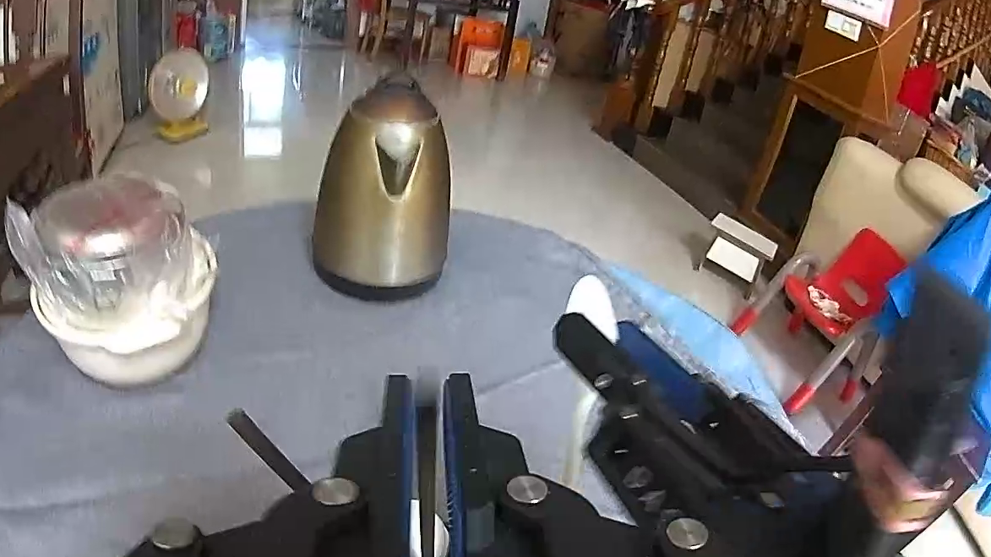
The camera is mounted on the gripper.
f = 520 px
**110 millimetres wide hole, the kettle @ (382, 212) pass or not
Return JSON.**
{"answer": false}

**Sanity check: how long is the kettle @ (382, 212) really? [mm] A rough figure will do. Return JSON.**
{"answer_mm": 241}

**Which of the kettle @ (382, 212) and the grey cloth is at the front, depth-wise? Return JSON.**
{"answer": "grey cloth"}

